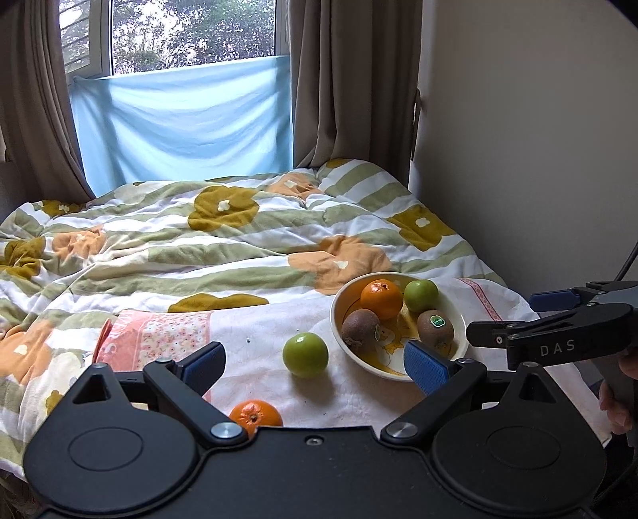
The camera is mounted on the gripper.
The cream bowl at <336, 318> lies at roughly 0.405 m from the camera.
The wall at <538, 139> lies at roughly 0.685 m from the camera.
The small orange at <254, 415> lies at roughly 0.275 m from the camera.
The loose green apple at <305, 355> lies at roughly 0.341 m from the camera.
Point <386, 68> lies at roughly 1.137 m from the camera.
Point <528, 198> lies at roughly 0.795 m from the camera.
